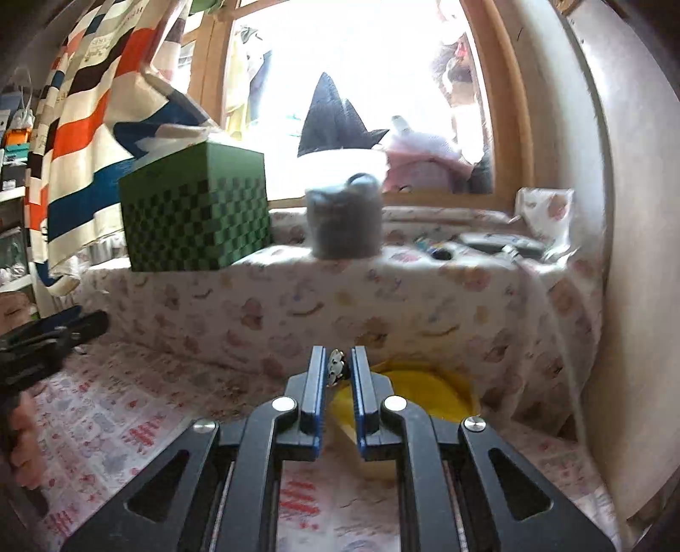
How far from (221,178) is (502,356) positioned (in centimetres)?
33.6

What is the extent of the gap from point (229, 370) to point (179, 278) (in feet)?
0.435

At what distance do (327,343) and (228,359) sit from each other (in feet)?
0.459

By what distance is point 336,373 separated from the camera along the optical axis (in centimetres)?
12.0

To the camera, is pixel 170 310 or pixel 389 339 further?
pixel 170 310

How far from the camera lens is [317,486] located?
15.3 cm

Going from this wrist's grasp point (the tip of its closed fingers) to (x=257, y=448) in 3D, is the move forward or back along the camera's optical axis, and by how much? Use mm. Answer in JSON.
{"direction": "back", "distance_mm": 73}

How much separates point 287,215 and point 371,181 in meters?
0.153

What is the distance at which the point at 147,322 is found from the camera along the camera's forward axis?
32.3 cm

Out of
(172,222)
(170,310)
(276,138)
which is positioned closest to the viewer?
(172,222)

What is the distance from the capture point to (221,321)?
0.285 m

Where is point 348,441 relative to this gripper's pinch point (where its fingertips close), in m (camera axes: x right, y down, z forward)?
(0.006, 0.076, 0.036)

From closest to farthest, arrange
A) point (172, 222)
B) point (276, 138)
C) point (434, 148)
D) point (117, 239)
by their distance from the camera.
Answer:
point (172, 222)
point (434, 148)
point (117, 239)
point (276, 138)

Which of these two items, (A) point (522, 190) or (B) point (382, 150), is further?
(B) point (382, 150)

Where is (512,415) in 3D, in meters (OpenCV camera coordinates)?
(0.188, 0.140, 0.210)

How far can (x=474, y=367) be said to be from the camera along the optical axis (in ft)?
0.759

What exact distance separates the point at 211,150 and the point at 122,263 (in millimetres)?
301

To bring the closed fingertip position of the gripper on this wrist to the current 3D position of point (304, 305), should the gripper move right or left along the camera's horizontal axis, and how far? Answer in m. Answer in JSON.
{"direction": "left", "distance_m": 0.034}

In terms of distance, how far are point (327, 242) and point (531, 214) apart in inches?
10.11

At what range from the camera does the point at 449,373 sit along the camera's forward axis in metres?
0.221

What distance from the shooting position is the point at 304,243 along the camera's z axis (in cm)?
33.3

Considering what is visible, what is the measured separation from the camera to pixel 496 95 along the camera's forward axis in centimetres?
25.9

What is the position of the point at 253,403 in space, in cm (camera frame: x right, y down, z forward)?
(-9.0, 12.4, 24.7)

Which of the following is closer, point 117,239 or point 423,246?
point 423,246

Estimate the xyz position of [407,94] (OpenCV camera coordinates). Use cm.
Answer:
(29.2, -81.2, 85.0)

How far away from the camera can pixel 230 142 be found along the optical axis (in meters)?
0.236

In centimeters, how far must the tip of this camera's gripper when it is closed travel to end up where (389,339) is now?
12.8
